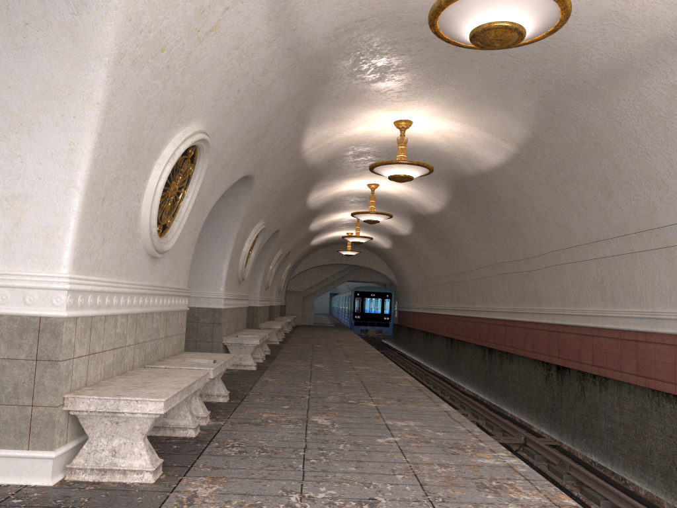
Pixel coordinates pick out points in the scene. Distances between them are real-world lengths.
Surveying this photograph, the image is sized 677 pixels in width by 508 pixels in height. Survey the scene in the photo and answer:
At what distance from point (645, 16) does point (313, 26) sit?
2833 millimetres

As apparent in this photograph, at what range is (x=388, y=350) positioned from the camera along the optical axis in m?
26.8

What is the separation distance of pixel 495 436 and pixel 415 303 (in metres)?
14.4

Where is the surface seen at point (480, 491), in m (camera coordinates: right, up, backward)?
(0.89, -1.49, -3.69)

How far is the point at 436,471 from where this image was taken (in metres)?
4.09

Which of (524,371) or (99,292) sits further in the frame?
(524,371)

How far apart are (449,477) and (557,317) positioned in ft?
21.7

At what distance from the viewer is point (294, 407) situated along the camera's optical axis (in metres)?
6.33

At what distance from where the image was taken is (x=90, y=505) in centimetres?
312

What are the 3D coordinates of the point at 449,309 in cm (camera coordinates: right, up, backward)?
(338, -171, -1792)

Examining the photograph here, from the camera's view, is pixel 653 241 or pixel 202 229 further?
pixel 202 229

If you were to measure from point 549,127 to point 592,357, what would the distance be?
3.48 metres

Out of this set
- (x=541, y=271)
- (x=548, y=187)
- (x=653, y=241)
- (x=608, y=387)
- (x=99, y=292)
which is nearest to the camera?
(x=99, y=292)

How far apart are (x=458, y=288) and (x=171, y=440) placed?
13.0 metres

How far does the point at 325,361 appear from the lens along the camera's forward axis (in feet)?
37.7

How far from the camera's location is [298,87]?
6.51 metres

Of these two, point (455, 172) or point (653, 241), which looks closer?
point (653, 241)

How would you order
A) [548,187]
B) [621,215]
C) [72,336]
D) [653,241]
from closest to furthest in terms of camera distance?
[72,336] → [653,241] → [621,215] → [548,187]

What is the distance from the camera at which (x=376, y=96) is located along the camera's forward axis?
793 cm

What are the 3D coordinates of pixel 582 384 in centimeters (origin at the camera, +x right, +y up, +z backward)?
(378, -203, -911)

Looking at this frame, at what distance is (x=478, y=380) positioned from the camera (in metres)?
14.8

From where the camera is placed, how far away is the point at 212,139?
5709mm

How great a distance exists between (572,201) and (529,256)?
2580mm
